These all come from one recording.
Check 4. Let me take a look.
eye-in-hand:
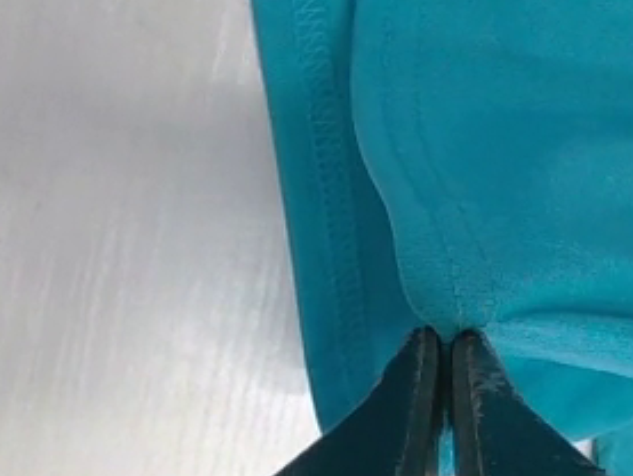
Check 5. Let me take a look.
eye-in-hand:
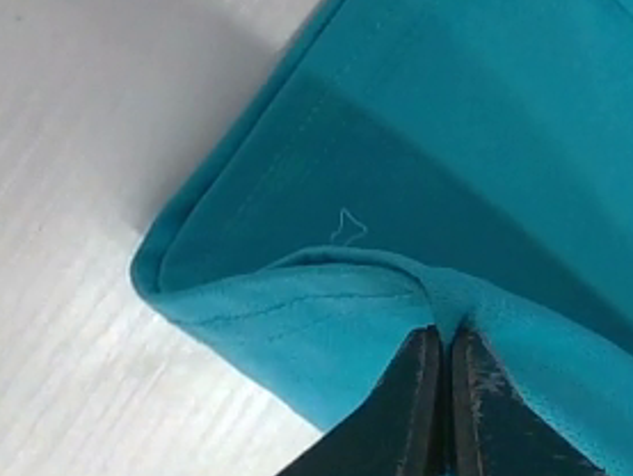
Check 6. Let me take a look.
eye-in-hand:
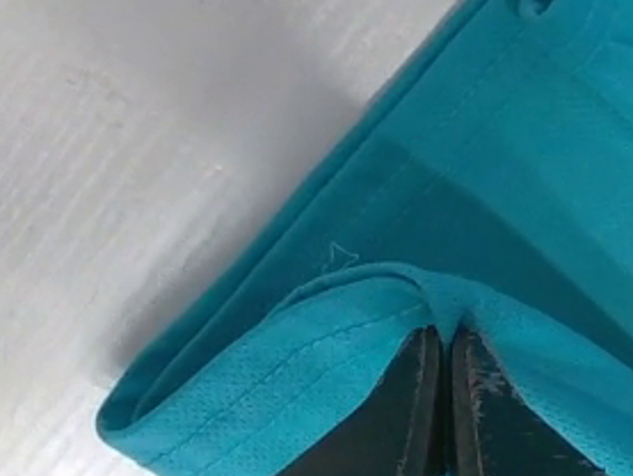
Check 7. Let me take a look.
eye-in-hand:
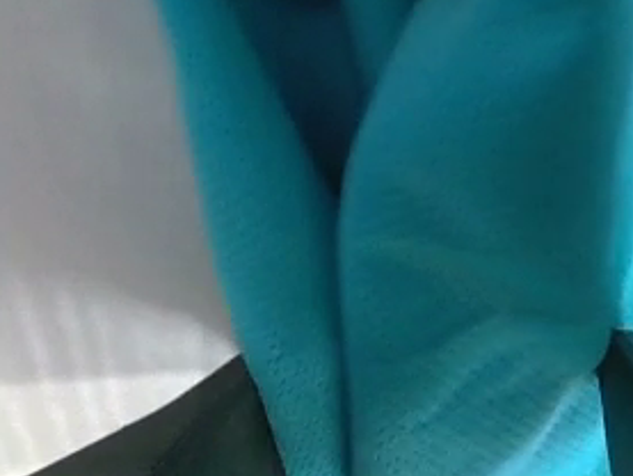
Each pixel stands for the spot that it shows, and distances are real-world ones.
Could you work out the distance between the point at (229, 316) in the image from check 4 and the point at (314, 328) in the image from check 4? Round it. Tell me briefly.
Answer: It's about 3 cm.
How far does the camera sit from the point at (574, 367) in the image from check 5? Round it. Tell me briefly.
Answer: The depth is 24 cm.
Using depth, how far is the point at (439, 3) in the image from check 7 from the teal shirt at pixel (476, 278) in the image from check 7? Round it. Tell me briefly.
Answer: They're about 4 cm apart.
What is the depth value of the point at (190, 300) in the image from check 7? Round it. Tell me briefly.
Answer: That's 14 cm.
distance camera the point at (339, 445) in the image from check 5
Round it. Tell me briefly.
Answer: 10 cm from the camera.
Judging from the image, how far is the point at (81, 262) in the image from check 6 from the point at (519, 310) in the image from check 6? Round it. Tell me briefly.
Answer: The distance is about 9 cm.
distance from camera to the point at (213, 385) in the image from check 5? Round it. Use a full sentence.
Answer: The camera is 23 cm from the point at (213, 385) in the image from check 5.
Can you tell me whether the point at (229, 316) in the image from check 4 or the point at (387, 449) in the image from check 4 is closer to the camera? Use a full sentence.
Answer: The point at (387, 449) in the image from check 4 is nearer the lens.
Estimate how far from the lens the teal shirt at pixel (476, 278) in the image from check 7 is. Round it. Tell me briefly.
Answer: 12 cm.
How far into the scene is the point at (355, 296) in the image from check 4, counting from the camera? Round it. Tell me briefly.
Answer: About 21 cm from the camera.
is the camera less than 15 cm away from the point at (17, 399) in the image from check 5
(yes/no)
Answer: No
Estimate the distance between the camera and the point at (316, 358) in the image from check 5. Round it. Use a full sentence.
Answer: The camera is 22 cm from the point at (316, 358) in the image from check 5.
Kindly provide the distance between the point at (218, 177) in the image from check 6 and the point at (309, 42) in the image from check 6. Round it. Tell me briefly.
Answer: It's about 3 cm.
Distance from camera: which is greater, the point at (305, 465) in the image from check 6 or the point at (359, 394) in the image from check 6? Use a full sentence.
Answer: I'd go with the point at (359, 394) in the image from check 6.
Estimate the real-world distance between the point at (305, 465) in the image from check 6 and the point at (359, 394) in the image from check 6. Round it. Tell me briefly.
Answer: My estimate is 9 cm.
